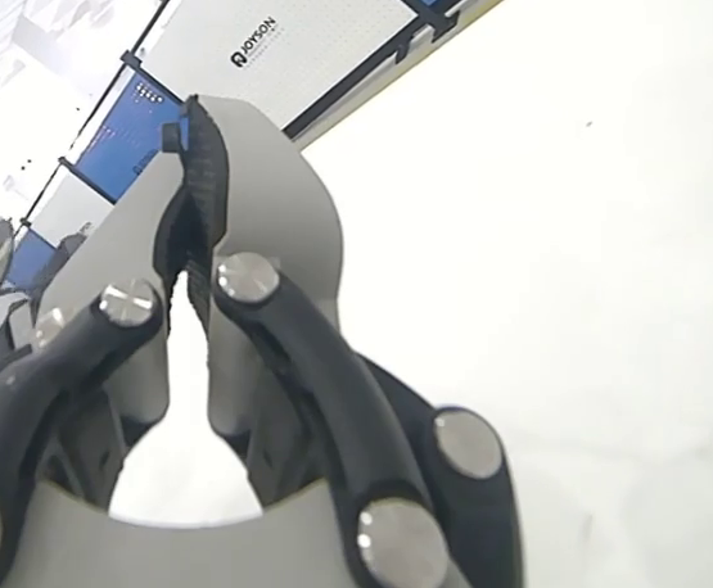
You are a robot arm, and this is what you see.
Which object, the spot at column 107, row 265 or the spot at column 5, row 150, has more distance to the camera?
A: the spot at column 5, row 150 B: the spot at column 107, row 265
A
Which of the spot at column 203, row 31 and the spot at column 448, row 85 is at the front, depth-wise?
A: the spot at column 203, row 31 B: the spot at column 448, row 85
B
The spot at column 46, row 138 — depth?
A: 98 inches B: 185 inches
B
